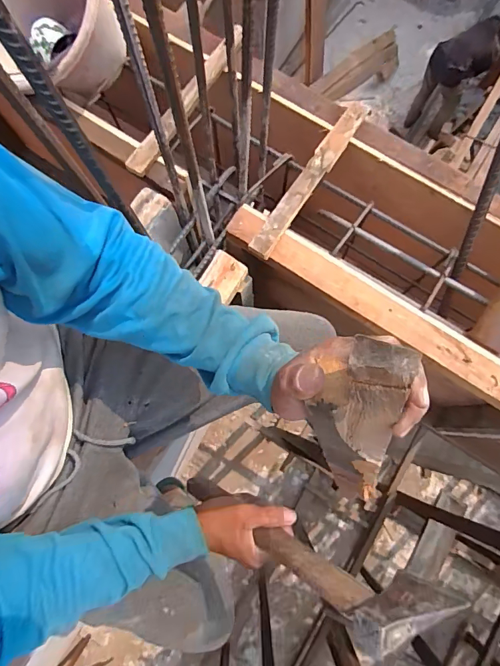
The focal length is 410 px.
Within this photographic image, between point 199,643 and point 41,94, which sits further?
point 199,643

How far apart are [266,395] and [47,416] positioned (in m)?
0.25

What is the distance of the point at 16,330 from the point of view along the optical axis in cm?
44.2

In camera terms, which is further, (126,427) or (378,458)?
(126,427)

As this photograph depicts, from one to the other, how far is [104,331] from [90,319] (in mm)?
17

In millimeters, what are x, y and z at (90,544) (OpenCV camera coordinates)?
(-169, 223, 434)

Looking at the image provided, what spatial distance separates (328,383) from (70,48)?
2.347 ft

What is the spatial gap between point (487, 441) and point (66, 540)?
0.92 metres

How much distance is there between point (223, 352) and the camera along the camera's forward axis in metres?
0.36

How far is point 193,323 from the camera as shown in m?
0.37

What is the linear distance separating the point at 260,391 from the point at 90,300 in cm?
18.3

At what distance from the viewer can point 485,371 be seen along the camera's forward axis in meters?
0.64

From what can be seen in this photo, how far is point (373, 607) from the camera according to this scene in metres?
0.32

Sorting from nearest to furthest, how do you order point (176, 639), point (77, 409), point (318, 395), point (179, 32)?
point (318, 395)
point (77, 409)
point (176, 639)
point (179, 32)

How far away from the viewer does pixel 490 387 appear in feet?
2.09

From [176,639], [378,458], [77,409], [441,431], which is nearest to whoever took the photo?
[378,458]

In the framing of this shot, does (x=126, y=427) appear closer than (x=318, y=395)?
No

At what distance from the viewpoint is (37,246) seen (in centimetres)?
31.5

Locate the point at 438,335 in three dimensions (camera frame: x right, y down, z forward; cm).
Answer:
(29.9, 0.5, 65.1)

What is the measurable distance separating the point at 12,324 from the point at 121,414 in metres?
0.17

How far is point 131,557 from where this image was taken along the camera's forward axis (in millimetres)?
429

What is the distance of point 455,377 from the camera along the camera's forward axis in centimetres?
65.0

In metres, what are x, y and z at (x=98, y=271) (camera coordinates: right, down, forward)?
(-0.140, -0.057, 0.379)
